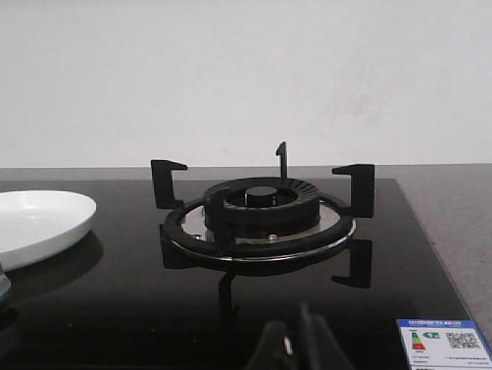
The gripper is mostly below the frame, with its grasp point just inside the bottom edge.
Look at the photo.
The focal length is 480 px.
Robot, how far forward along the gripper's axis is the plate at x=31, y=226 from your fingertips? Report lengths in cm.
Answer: 34
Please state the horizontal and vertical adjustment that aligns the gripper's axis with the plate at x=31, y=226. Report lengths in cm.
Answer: left 25 / down 10
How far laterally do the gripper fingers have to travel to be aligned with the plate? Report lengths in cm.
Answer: left 25
